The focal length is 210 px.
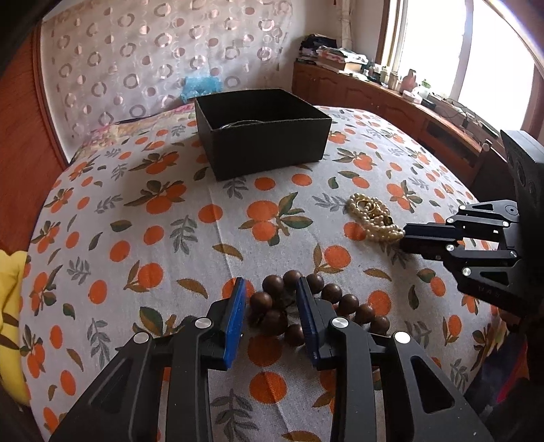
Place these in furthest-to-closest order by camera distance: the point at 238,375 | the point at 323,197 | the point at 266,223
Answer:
the point at 323,197 > the point at 266,223 > the point at 238,375

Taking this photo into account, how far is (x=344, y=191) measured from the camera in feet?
0.668

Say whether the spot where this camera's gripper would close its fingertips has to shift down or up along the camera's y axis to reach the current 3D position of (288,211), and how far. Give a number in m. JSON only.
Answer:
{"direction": "up", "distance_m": 0.052}

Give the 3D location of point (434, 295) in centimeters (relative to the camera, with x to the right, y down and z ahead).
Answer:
(14.2, 5.6, 13.5)

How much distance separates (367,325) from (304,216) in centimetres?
10.2

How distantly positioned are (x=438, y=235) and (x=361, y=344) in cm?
14.4

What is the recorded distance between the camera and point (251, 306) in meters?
0.118

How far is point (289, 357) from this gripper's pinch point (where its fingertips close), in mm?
47

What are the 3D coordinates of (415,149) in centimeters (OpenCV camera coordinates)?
(28.4, -16.2, 31.6)

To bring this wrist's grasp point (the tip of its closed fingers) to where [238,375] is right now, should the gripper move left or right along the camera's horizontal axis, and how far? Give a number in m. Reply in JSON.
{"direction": "left", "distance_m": 0.019}

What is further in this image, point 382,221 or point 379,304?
point 382,221

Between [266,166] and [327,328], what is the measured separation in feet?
0.567

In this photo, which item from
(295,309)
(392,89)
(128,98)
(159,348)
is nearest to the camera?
(159,348)

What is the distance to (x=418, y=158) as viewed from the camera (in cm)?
28.9

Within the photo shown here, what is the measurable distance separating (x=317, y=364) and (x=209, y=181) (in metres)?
0.185

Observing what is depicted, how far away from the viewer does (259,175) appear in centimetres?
20.8

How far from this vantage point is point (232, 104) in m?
0.245

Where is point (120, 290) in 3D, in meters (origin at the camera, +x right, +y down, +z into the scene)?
(-0.112, 0.044, 0.121)

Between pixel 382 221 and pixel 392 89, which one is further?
pixel 392 89

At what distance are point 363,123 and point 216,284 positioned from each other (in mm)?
396

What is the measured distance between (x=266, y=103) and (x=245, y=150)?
138mm

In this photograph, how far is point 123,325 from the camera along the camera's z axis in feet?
0.348

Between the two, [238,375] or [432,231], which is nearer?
[238,375]

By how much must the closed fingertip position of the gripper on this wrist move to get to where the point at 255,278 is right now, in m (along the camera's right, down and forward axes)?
(-0.010, -0.002, 0.009)

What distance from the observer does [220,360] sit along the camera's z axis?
62 mm

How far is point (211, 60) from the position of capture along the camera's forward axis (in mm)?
1380

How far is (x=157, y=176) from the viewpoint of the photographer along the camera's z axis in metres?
0.200
